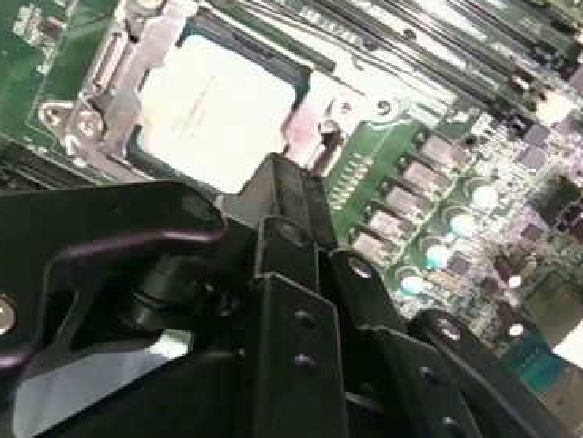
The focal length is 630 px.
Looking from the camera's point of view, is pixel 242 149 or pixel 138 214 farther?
pixel 242 149

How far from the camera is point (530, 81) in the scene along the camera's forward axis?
19.9 cm

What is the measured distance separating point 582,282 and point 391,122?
0.308ft

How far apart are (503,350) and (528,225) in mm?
57

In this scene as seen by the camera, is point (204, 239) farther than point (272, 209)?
No

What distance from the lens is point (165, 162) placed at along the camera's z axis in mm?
209

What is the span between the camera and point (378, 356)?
99 millimetres

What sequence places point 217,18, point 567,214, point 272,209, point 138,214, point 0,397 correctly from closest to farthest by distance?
point 0,397 → point 138,214 → point 272,209 → point 217,18 → point 567,214

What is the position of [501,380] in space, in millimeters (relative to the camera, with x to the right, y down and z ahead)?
(36, 28, 111)

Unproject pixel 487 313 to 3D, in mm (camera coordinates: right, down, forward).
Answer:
(76, 37, 250)

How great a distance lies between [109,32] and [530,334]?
19.3 cm

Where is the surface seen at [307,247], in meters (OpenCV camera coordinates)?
(0.003, 0.006, 0.122)

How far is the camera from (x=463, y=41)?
19.9cm

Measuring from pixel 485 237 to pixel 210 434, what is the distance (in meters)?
0.181

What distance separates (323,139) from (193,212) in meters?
0.108

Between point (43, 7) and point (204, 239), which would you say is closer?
point (204, 239)

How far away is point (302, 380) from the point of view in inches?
3.12

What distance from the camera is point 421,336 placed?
118 mm

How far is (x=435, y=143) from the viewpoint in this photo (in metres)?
0.210

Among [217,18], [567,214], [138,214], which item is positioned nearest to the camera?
[138,214]

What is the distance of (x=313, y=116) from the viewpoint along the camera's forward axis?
202mm

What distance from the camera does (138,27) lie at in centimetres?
19.0
